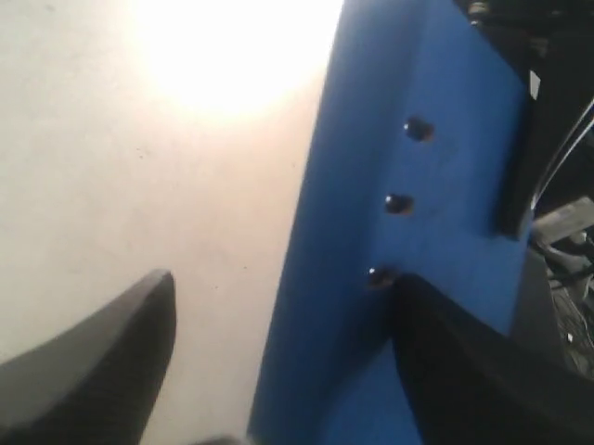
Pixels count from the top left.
Q1. Depth to the point at (216, 246), please. In cm, please.
A1. 23.0cm

Q2. does the camera sit more than 20cm from the point at (235, 118)
A2. Yes

Q3. distance from camera to the point at (187, 211)? In cm, please.
A3. 23.2cm

